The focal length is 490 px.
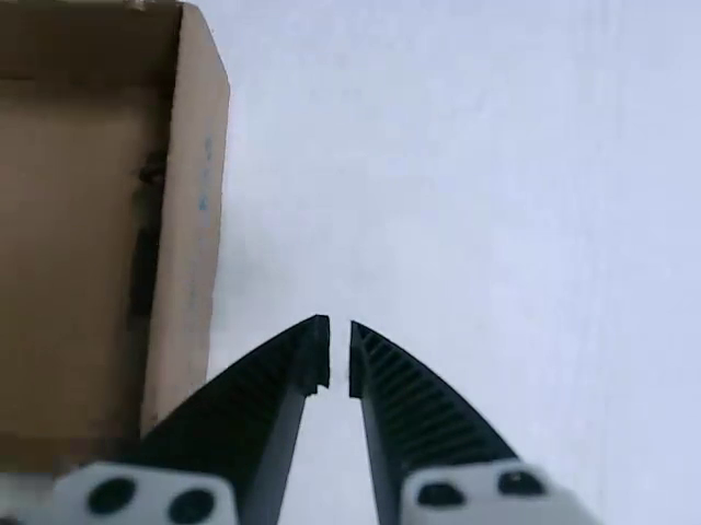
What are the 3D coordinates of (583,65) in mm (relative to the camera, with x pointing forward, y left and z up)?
(212, -95, 85)

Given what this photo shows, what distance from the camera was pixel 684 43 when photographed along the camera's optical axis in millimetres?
215

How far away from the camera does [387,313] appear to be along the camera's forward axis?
19.3cm

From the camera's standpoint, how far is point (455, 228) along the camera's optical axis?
199 mm

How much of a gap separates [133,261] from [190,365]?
2.11 inches

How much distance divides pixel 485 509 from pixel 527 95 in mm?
181

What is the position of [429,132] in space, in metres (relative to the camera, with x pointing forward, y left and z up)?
(0.206, -0.028, 0.054)

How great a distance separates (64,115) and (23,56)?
2.5cm

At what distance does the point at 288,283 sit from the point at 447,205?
0.072 metres

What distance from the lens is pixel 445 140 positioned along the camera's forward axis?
20.5cm

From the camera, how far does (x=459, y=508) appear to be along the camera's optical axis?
0.073 meters

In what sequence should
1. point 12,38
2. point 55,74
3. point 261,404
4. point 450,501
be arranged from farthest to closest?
point 55,74 > point 12,38 > point 261,404 > point 450,501

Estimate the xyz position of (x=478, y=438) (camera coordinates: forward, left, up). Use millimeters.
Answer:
(89, -21, -32)

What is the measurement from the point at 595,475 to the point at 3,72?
0.282 meters

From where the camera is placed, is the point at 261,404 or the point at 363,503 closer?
the point at 261,404

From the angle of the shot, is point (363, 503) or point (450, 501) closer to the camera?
point (450, 501)

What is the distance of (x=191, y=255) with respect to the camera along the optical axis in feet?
0.530

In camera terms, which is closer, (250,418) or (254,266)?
(250,418)

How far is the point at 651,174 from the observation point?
0.671 ft

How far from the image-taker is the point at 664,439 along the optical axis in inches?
7.40

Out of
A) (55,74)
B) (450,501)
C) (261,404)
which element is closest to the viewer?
(450,501)

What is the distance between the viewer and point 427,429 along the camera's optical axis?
0.093m

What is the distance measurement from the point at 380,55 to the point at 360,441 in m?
0.158
